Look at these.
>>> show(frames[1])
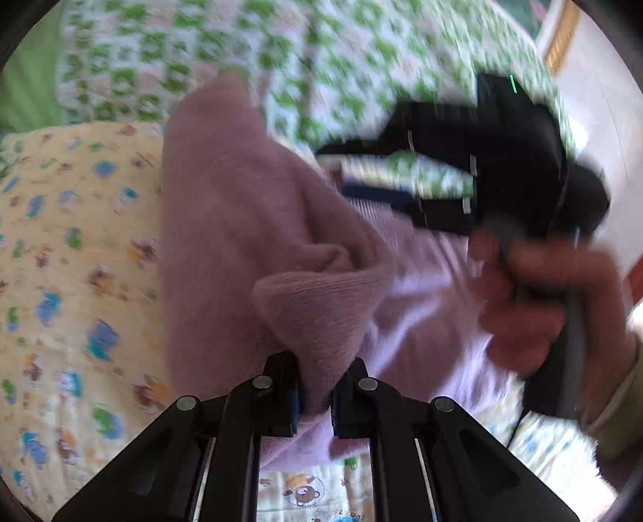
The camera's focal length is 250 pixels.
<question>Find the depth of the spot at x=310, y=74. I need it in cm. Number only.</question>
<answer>24.6</answer>
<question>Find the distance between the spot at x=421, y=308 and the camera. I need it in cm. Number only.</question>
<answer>21.9</answer>
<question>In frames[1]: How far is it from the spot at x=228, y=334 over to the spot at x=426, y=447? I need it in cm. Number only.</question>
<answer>10.1</answer>
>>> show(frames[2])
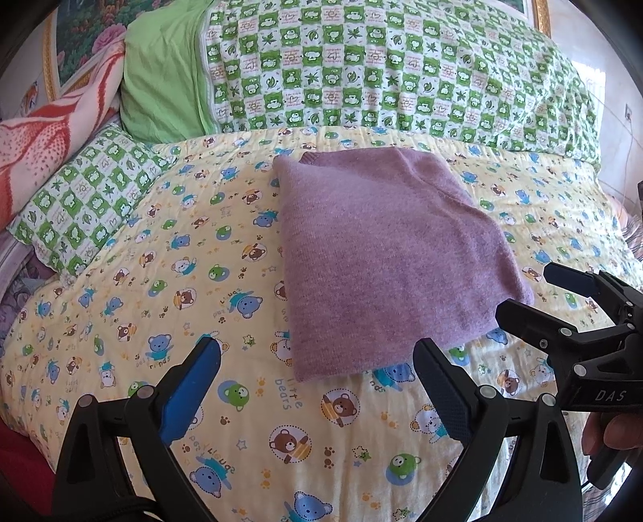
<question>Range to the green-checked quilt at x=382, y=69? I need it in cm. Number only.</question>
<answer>35.4</answer>
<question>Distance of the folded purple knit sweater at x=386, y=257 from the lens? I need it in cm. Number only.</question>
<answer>19.3</answer>
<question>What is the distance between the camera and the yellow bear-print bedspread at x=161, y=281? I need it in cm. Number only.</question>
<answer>26.9</answer>
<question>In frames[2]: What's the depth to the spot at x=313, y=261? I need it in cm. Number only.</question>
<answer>19.7</answer>
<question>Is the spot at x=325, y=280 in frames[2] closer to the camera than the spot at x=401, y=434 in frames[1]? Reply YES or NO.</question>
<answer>NO.</answer>
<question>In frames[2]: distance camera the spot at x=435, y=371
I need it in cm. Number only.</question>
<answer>8.6</answer>
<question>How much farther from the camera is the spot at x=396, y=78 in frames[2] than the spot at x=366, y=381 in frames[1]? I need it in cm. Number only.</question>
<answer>28.7</answer>
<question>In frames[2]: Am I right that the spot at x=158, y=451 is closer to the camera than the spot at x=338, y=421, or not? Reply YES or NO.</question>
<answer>YES.</answer>
